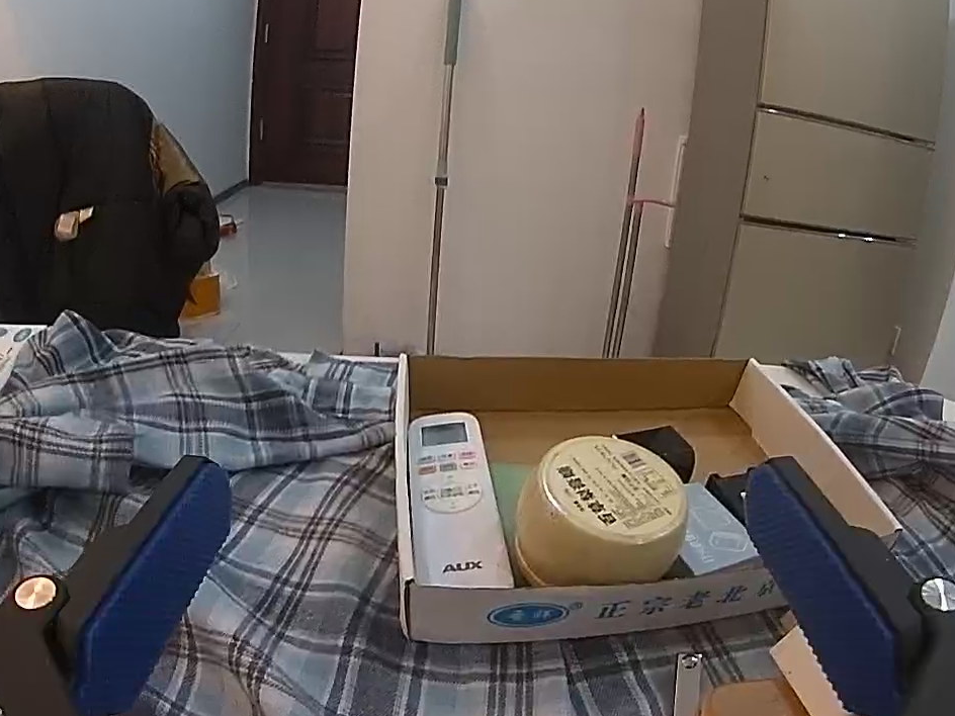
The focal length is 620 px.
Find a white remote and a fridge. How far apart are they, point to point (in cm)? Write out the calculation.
White remote: pixel (458, 544), depth: about 25.2 cm
Fridge: pixel (806, 161), depth: about 122.7 cm
Gap across the image: about 80.7 cm
Depth gap = 122.7 - 25.2 = 97.5 cm
Total distance = sqrt(gap across the image^2 + depth gap^2) = sqrt(80.7^2 + 97.5^2) = 126.6 cm
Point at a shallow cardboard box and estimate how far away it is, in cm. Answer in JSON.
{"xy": [733, 417], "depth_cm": 40.4}
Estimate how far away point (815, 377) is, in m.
0.48
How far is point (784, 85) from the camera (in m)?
1.18
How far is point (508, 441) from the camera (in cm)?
35.9
